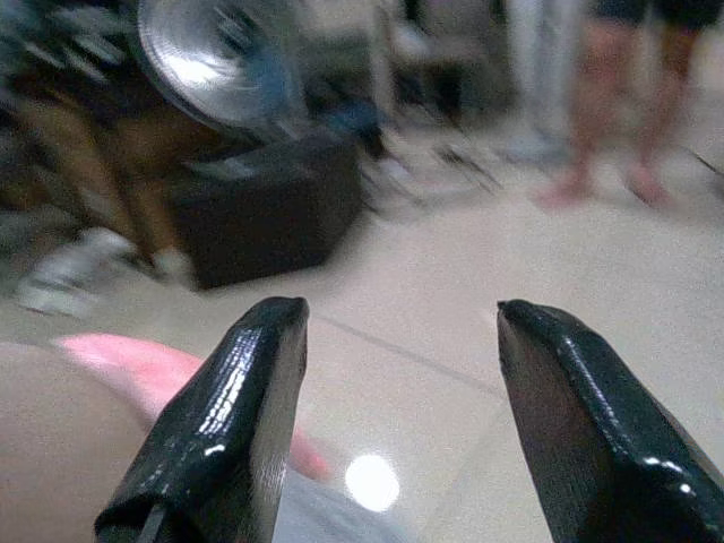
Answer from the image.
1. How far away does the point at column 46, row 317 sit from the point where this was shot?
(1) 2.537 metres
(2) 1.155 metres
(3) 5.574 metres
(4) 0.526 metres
(2) 1.155 metres
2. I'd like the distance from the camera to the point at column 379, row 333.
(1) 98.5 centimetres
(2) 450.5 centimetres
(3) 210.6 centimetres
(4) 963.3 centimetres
(1) 98.5 centimetres
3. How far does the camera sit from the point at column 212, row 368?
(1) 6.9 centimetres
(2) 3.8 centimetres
(1) 6.9 centimetres
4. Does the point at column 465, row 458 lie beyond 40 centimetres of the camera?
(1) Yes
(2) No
(1) Yes
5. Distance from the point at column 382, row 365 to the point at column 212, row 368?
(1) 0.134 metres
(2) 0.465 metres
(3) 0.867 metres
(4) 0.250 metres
(3) 0.867 metres
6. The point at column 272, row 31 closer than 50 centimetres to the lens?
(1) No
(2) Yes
(1) No
